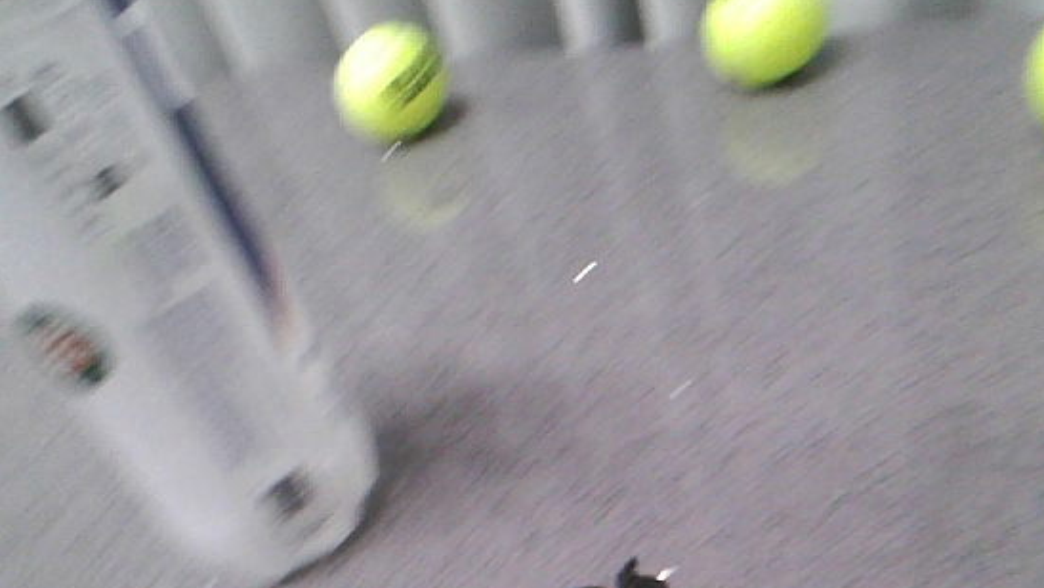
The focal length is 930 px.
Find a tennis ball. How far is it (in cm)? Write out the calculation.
Pixel: (768, 12)
Endpoints: (701, 24), (827, 24)
Apparent size = 827 - 701 = 126 px
True size ≈ 7.0 cm
Distance from the camera = focal length · true size / apparent size = 930 · 7.0 / 126 = 51.7 cm
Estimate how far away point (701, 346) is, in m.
0.376
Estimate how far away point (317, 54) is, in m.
0.843
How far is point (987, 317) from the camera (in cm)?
34.5
